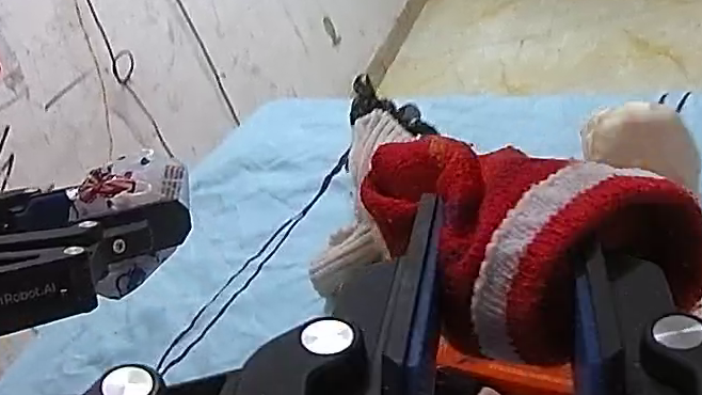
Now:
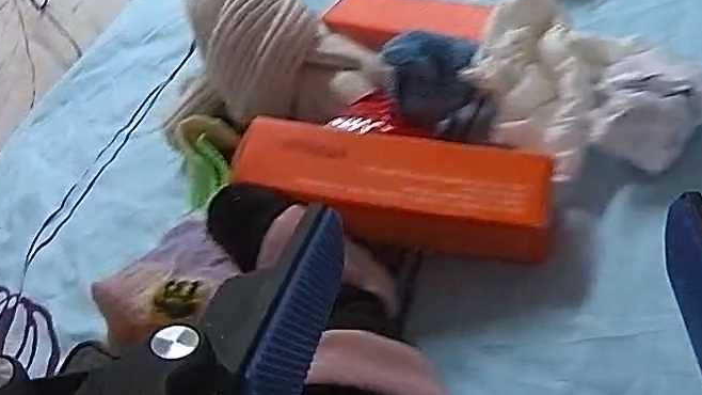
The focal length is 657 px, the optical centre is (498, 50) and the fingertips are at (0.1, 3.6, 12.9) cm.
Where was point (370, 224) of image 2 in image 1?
out of view
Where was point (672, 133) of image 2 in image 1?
out of view
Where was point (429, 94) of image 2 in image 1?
[588, 285]
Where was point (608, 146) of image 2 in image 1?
out of view
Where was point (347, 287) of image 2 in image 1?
out of view
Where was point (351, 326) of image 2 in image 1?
out of view
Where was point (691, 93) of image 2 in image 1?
out of view
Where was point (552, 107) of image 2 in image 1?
[698, 306]
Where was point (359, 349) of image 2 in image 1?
out of view
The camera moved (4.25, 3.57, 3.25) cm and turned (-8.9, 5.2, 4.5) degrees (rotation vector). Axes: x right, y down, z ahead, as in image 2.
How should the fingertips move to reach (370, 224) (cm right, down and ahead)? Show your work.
In image 1: out of view, so can't triangulate
Estimated depth ≈ 18.2 cm
Right of the camera ≈ -3.7 cm
Down from the camera ≈ 5.0 cm
Offset = (right, down, depth) - fingertips = (-3.7, 5.0, 18.2) - (0.1, 3.6, 12.9) = (-3.8, 1.4, 5.3) cm
Between the fingers? no
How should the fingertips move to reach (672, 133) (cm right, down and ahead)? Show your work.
In image 1: out of view, so can't triangulate
Estimated depth ≈ 18.9 cm
Right of the camera ≈ 5.2 cm
Down from the camera ≈ 2.5 cm
Offset = (right, down, depth) - fingertips = (5.2, 2.5, 18.9) - (0.1, 3.6, 12.9) = (5.1, -1.1, 6.0) cm
Between the fingers? no
